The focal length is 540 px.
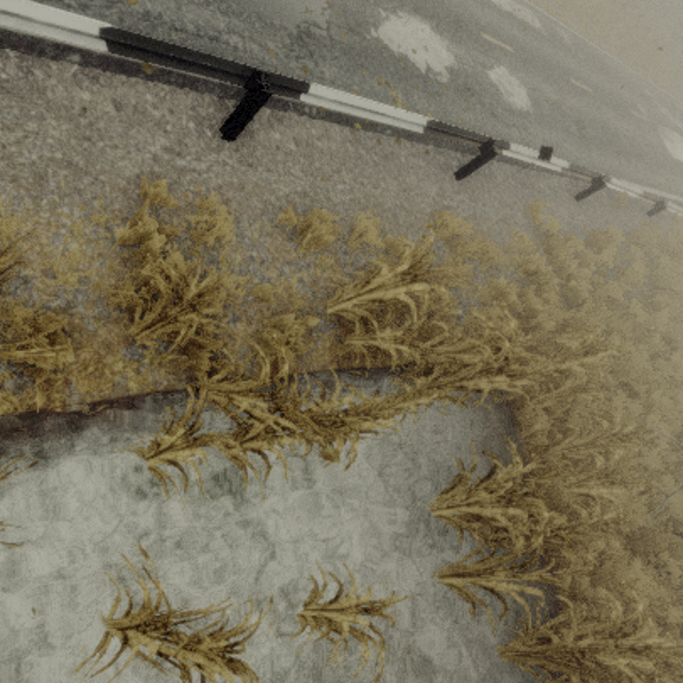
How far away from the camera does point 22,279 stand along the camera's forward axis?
4.37 m

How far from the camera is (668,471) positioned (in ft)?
34.7

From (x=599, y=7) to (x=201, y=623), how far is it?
2878cm

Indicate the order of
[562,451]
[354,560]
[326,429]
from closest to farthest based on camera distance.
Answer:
[326,429]
[354,560]
[562,451]

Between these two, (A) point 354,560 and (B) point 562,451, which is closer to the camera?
(A) point 354,560

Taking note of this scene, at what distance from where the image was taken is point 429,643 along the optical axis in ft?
20.4

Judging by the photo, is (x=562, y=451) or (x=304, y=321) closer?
(x=304, y=321)

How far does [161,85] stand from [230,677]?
5.82m

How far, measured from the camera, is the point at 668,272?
14073mm

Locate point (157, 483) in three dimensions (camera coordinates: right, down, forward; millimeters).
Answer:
(-1671, 1249, 4969)

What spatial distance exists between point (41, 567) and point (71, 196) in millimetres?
3164

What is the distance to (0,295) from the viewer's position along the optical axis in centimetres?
422

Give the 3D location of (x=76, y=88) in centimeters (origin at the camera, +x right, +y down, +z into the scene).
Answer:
(-279, -267, 525)

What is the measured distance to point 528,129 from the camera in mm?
12573

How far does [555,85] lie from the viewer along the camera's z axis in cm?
1511

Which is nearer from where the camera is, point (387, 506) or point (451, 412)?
point (387, 506)

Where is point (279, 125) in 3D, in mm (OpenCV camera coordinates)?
(-870, -3003, 7123)

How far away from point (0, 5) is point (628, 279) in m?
12.8

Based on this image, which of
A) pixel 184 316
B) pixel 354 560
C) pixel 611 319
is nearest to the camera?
pixel 184 316

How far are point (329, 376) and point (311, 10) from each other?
6.07 m

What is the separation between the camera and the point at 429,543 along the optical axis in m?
6.69

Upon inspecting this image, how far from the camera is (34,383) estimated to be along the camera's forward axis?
4308 millimetres

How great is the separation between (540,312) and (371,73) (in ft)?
16.5
